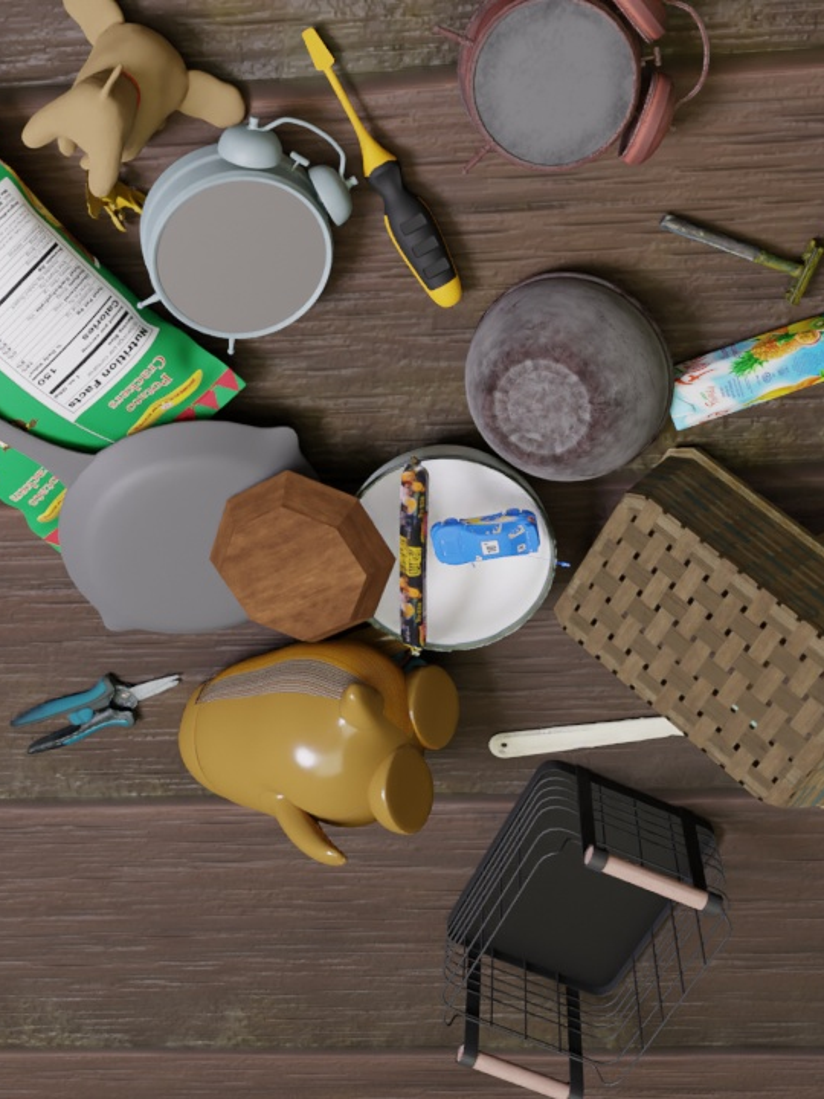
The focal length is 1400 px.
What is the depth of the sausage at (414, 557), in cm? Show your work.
Opposite edges: (413, 459), (412, 652)
Real span ≈ 13.2 cm
Span in the image = √((413 − 412)² + (652 − 459)²) = 193 px
Distance from the camera = focal length × real span ÷ span in the image = 1400 × 13.2 ÷ 193 = 95.8 cm
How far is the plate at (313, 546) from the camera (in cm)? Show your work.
Opposite edges: (220, 519), (384, 590)
Real span ≈ 12.4 cm
Span in the image = √((384 − 220)² + (590 − 519)²) = 179 px
Distance from the camera = focal length × real span ÷ span in the image = 1400 × 12.4 ÷ 179 = 97.0 cm
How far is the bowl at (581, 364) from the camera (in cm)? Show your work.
Opposite edges: (568, 271), (568, 482)
Real span ≈ 14.0 cm
Span in the image = 482 − 271 = 211 px
Distance from the camera = focal length × real span ÷ span in the image = 1400 × 14.0 ÷ 211 = 92.9 cm
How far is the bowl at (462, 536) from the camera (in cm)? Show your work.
Opposite edges: (456, 445), (456, 651)
Real span ≈ 14.8 cm
Span in the image = 651 − 445 = 206 px
Distance from the camera = focal length × real span ÷ span in the image = 1400 × 14.8 ÷ 206 = 100.6 cm
